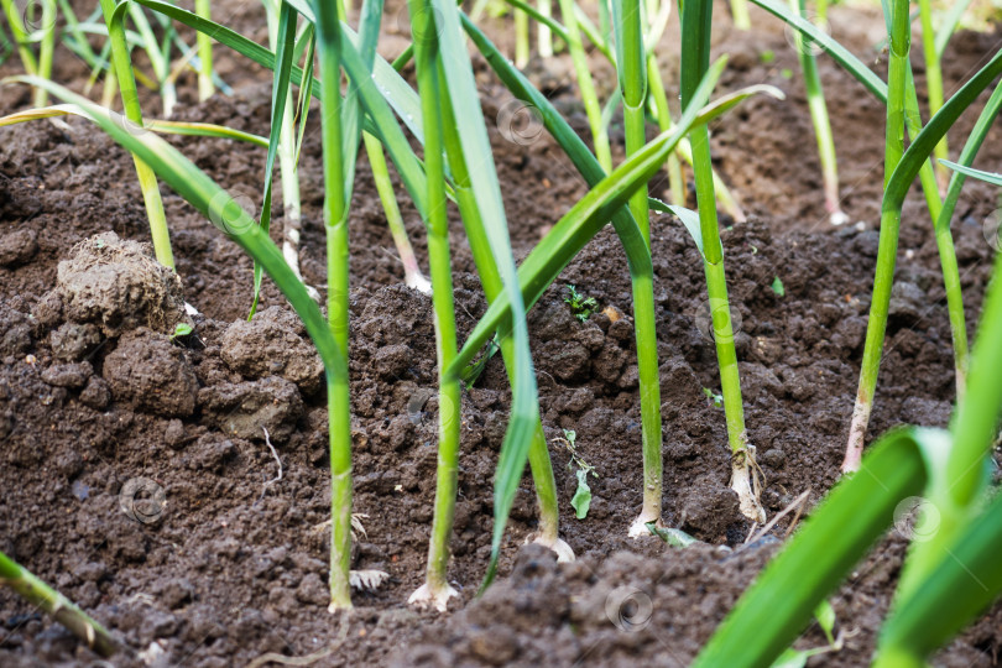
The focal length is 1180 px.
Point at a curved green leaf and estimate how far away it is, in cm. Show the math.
Location: (209, 208)
Opposite edges: (11, 77), (345, 369)
Span in the image = √((345 - 11)² + (369 - 77)²) = 444 px
Real span ≈ 19.4 cm
Depth = focal length · real span / span in the image = 1180 · 19.4 / 444 = 51.6 cm
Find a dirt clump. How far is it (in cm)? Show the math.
Location: (118, 287)
Opposite edges: (57, 274), (183, 303)
Span in the image = √((183 - 57)² + (303 - 274)²) = 129 px
Real span ≈ 7.4 cm
Depth = focal length · real span / span in the image = 1180 · 7.4 / 129 = 67.7 cm
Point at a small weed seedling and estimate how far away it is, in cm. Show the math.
Location: (582, 475)
Opposite edges: (570, 429), (585, 516)
Span in the image = √((585 - 570)² + (516 - 429)²) = 88 px
Real span ≈ 5.1 cm
Depth = focal length · real span / span in the image = 1180 · 5.1 / 88 = 68.4 cm
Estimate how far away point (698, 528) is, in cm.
65.8
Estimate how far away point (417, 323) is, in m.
0.736
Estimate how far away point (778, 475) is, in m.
0.716
